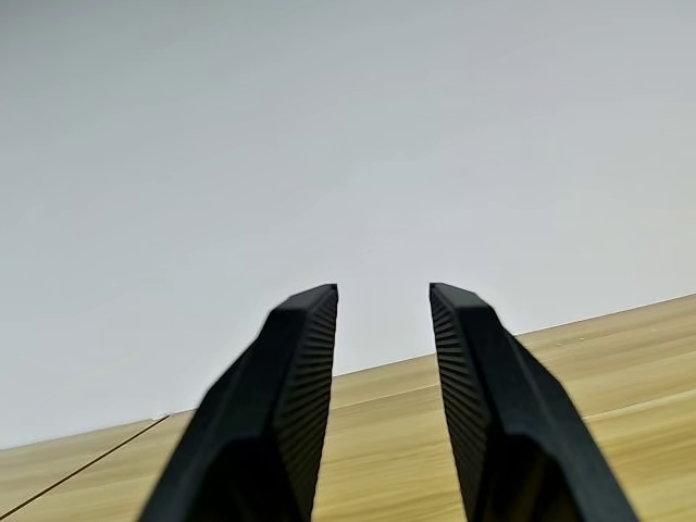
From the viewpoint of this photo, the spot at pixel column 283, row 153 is 0.605 m away.
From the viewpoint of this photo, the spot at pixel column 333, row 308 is 0.093 m away.
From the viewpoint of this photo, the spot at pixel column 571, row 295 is 0.649 m away.
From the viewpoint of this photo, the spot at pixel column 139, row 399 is 0.661 m away.
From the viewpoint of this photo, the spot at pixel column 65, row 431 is 0.666 m away.
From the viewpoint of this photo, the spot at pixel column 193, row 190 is 0.610 m away.
